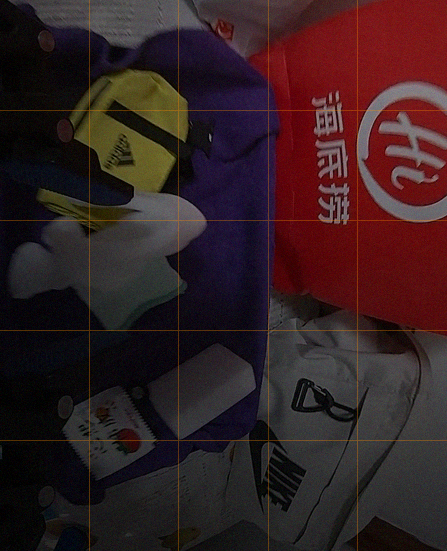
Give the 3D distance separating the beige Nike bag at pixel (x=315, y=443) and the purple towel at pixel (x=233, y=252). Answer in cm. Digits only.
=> 19.7
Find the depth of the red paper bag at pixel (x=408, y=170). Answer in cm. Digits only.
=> 15.8
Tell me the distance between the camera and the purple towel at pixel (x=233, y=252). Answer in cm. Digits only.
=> 27.4
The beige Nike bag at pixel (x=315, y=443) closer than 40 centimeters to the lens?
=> yes
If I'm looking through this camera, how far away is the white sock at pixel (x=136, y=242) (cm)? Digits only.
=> 15.1
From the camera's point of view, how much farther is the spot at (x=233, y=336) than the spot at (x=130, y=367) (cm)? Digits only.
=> 4.5
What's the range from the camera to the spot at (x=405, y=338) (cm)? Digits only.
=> 27.6
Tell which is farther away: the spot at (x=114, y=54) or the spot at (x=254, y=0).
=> spot at (x=254, y=0)
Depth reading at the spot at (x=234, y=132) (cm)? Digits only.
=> 23.8
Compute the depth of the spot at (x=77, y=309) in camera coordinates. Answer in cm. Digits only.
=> 20.9
